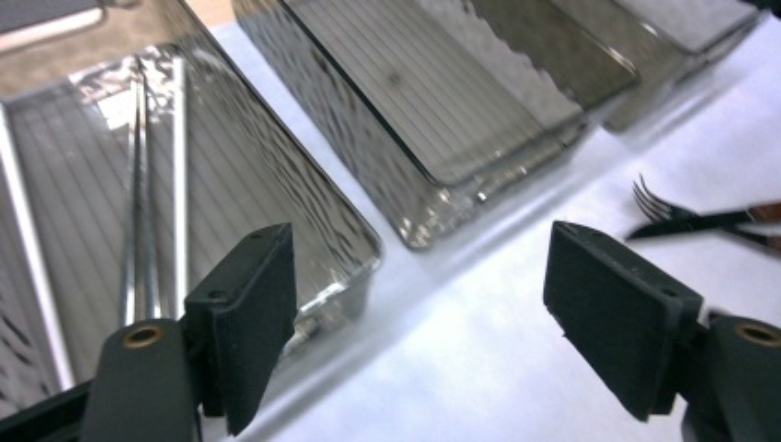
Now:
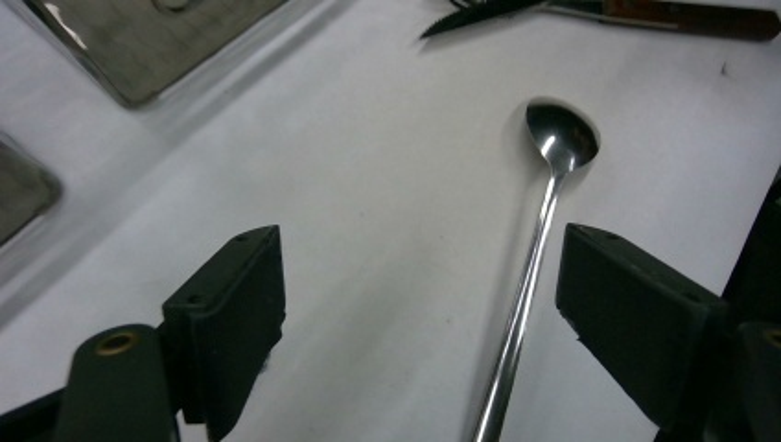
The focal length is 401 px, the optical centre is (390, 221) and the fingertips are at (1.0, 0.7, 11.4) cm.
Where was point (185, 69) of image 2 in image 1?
[454, 229]
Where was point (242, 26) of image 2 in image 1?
[495, 205]
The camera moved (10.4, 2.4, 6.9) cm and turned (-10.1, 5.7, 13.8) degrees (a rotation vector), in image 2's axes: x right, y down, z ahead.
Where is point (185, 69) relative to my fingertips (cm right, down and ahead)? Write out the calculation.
Same point in image 1: (454, 229)
Lens distortion: small
Without the rotation = (454, 229) rotated by (10.1, -5.7, -13.8) degrees = (406, 148)
Disparity in x = 406 - 185 = 221 px
Pixels from centre = 406 - 390 = 16 px
Depth = (focal length * move right - pixels from centre * move ahead) / disparity = (401 * 10.4 - 16 * 6.9) / 221 = (4170.4 - 110.4) / 221 = 4060 / 221 = 18.4 cm
Right of the camera: about -9.5 cm
Down from the camera: about -7.1 cm
From the fingertips = (right, down, depth) - fingertips = (-9.5, -7.1, 18.4) - (1.0, 0.7, 11.4) = (-10.5, -7.8, 7.0) cm
Would closing now pinch that exact spot? no
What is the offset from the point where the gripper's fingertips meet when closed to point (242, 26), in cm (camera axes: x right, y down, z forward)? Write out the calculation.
Same point in image 1: (495, 205)
Lens distortion: small
Without the rotation = (495, 205) rotated by (10.1, -5.7, -13.8) degrees = (441, 114)
Disparity in x = 441 - 242 = 199 px
Pixels from centre = 441 - 390 = 51 px
Depth = (focal length * move right - pixels from centre * move ahead) / disparity = (401 * 10.4 - 51 * 6.9) / 199 = (4170.4 - 351.9) / 199 = 3818.5 / 199 = 19.2 cm
Right of the camera = (x - centre x) * depth / focal length = (242 - 390) * 19.2 / 401 = -7.1 cm
Down from the camera = (y - centre y) * depth / focal length = (26 - 221) * 19.2 / 401 = -9.3 cm
From the fingertips = (right, down, depth) - fingertips = (-7.1, -9.3, 19.2) - (1.0, 0.7, 11.4) = (-8.1, -10.0, 7.8) cm
Would closing now pinch that exact spot? no
